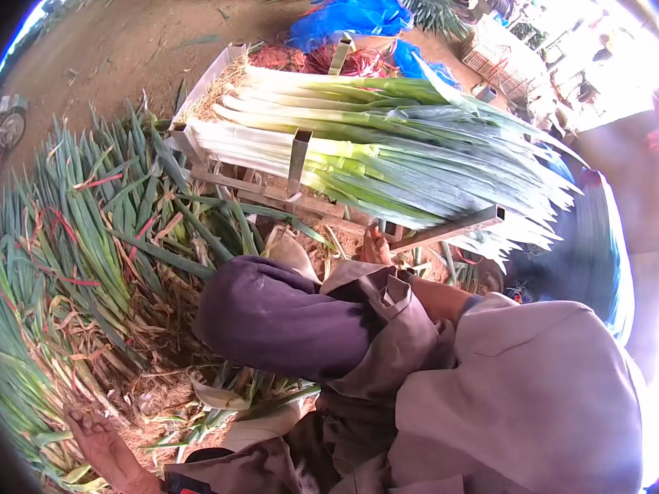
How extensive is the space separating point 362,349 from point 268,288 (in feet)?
0.487

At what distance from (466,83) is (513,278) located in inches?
45.00

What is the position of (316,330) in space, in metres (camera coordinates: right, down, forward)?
(-0.015, 0.093, 0.272)

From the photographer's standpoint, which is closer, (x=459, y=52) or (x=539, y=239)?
(x=539, y=239)

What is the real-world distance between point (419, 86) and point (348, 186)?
29.8cm

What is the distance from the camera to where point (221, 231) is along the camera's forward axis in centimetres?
70.0

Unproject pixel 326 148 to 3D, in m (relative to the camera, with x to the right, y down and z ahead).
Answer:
(-0.007, -0.174, 0.424)

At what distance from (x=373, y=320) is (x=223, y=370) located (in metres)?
0.423

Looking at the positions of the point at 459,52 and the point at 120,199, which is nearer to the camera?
the point at 120,199

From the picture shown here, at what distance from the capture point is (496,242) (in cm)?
56.2

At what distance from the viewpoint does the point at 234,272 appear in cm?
26.7

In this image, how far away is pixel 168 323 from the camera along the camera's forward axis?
0.539m

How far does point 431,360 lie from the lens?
1.064 ft

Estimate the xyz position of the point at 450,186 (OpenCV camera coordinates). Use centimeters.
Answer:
(21.9, -11.1, 41.4)

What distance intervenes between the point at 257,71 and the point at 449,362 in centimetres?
75.4

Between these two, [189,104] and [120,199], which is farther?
[120,199]

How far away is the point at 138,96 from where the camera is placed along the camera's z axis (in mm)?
731

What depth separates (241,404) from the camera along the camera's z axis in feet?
1.696

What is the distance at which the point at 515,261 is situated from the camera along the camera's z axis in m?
0.806

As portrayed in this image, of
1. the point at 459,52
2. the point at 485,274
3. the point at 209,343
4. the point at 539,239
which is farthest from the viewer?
the point at 459,52

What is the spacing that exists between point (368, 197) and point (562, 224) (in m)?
0.814

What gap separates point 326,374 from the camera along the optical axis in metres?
0.298

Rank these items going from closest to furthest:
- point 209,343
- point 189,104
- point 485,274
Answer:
point 209,343 → point 189,104 → point 485,274
